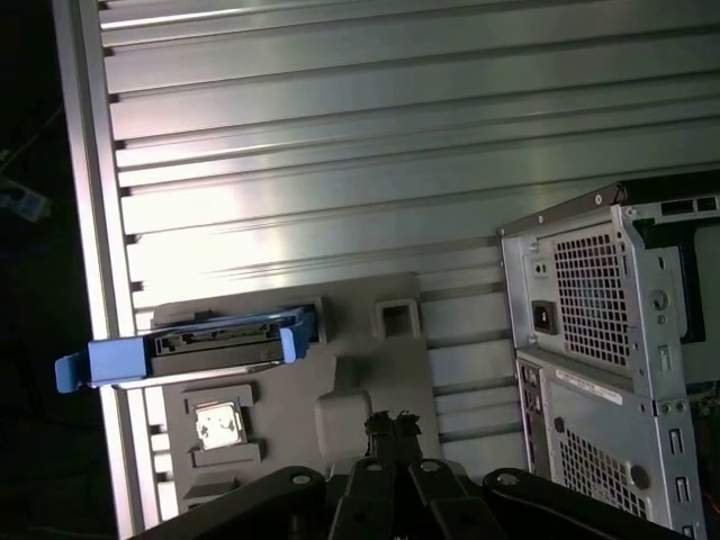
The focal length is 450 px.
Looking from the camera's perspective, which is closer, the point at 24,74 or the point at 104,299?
the point at 104,299

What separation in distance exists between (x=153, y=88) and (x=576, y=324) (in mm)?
373

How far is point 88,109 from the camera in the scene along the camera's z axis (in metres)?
0.367

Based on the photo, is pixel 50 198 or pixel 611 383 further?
pixel 50 198

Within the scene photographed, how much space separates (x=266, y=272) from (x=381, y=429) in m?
0.241

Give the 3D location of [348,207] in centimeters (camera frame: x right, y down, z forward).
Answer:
(-1.0, -5.6, 37.0)

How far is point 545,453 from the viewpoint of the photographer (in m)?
0.323

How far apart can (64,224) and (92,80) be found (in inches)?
37.68

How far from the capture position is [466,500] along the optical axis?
0.303ft

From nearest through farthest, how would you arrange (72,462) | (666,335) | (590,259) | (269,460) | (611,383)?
(666,335) < (611,383) < (590,259) < (269,460) < (72,462)

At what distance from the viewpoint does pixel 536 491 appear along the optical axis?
0.331ft

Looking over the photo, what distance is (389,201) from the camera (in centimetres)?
37.1

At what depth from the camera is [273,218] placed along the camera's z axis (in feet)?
1.209

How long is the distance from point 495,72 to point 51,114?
1.242 metres

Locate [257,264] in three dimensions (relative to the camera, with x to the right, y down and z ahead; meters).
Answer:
(-0.085, -0.009, 0.367)

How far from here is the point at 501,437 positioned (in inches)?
14.52

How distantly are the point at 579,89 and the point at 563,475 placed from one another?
309mm

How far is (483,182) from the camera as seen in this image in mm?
373

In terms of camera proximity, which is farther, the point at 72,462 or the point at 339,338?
the point at 72,462

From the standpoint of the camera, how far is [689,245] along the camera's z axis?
0.672ft

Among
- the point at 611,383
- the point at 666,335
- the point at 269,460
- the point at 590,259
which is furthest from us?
the point at 269,460

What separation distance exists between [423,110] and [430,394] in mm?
236

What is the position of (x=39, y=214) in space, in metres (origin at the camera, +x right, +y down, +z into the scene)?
(-0.832, -0.159, 1.144)
